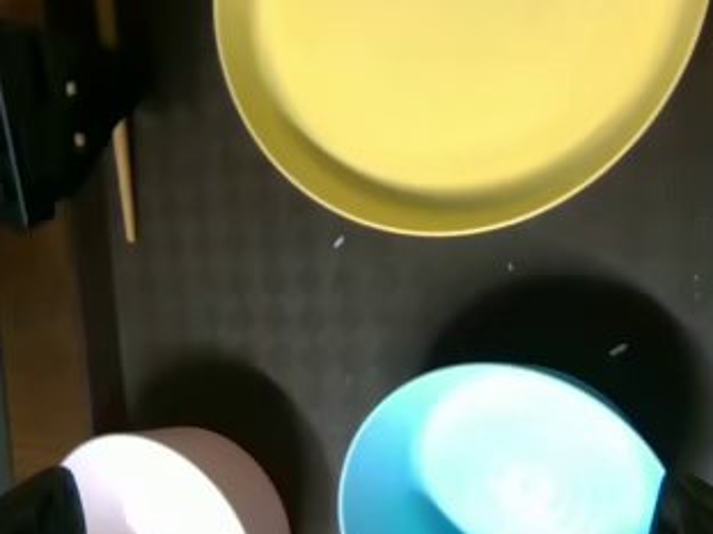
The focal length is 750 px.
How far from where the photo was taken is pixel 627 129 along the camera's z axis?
25.0 cm

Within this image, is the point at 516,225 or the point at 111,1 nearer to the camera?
the point at 516,225

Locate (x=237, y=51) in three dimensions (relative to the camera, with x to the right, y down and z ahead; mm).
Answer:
(-49, -88, 304)

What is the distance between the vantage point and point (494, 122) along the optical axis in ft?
0.907

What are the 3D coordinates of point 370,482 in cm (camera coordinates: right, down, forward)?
(0.5, 8.2, 28.5)

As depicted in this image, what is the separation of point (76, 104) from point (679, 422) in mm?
252

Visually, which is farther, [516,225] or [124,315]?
[124,315]

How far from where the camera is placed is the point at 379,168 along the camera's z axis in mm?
298

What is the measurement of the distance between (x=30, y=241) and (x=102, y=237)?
49mm

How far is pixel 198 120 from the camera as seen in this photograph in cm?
33.4

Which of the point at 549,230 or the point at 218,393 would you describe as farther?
the point at 218,393

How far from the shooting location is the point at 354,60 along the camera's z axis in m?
0.297

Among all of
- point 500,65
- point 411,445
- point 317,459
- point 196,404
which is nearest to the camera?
point 500,65

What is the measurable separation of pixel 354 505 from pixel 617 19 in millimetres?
199

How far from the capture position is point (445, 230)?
27.8cm

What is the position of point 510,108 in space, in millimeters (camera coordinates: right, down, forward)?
(57, -58, 274)

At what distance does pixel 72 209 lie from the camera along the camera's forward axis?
37.0cm

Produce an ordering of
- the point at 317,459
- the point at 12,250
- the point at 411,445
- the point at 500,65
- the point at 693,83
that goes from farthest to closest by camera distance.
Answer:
the point at 12,250 → the point at 317,459 → the point at 411,445 → the point at 500,65 → the point at 693,83

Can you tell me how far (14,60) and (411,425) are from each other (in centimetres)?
19.2

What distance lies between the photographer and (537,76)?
10.56 inches

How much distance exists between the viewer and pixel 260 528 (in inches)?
12.09

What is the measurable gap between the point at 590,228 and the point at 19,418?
31.8 cm

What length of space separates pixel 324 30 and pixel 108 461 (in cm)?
21.0
